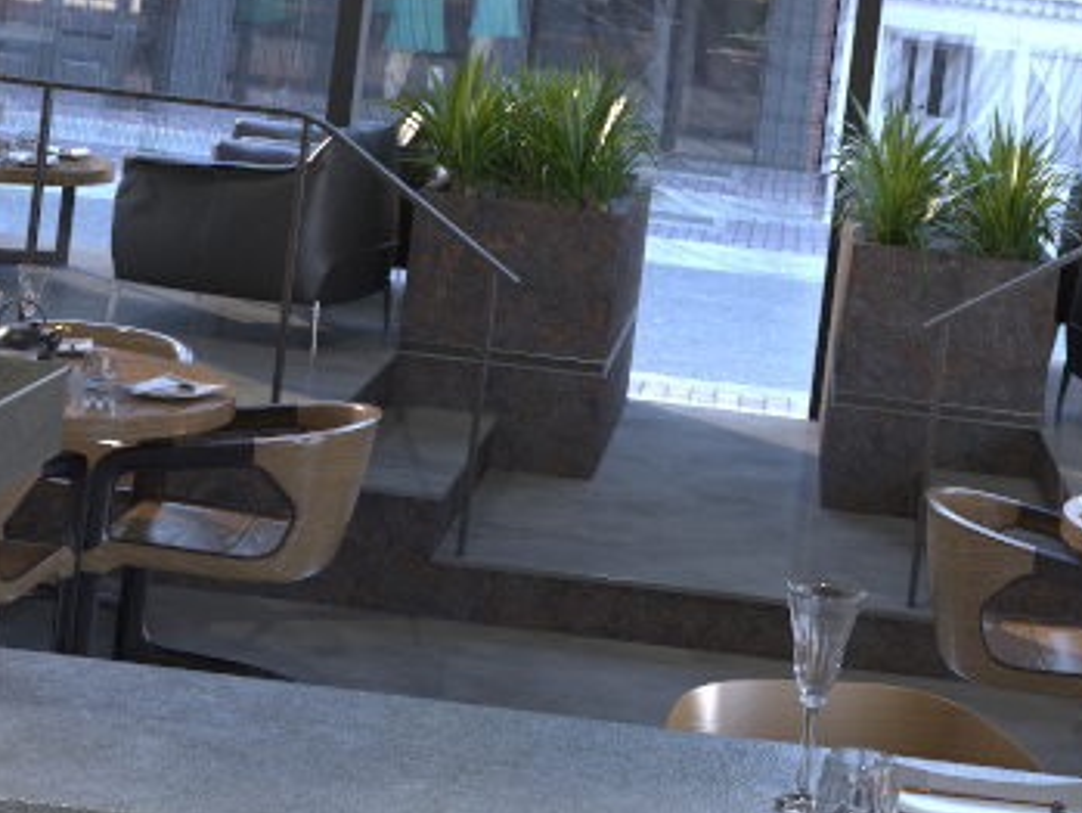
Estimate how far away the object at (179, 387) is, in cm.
667.5
